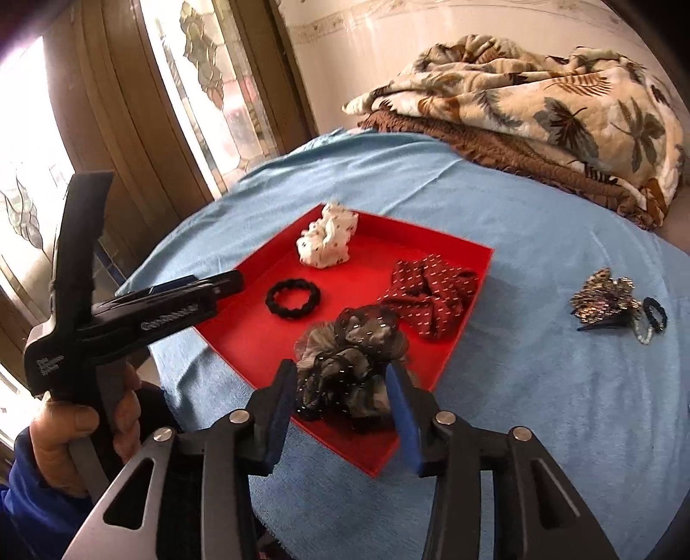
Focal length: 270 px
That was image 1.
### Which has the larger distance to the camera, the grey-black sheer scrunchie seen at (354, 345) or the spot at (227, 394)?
spot at (227, 394)

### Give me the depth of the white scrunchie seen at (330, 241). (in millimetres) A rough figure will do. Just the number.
276

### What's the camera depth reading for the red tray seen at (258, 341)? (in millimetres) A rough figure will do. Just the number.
246

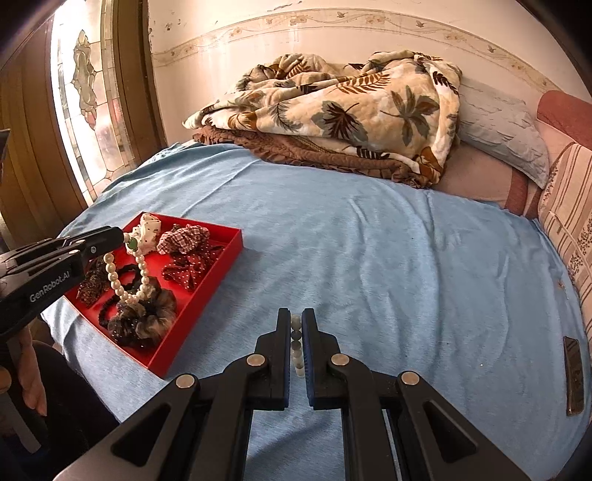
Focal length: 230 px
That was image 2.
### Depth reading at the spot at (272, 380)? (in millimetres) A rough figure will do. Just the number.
72

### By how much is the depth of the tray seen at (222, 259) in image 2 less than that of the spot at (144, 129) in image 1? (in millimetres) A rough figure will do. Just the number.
284

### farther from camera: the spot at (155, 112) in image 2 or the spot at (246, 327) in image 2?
spot at (155, 112) in image 2

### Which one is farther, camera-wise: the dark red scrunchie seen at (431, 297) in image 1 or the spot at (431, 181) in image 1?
spot at (431, 181) in image 1

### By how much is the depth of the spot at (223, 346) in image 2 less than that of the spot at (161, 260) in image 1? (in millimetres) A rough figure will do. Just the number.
197

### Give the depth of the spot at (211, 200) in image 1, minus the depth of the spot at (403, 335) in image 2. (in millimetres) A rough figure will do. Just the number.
670

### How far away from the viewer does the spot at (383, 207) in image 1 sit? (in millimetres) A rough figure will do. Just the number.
388

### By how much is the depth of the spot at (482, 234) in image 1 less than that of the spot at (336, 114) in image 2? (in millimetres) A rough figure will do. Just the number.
168

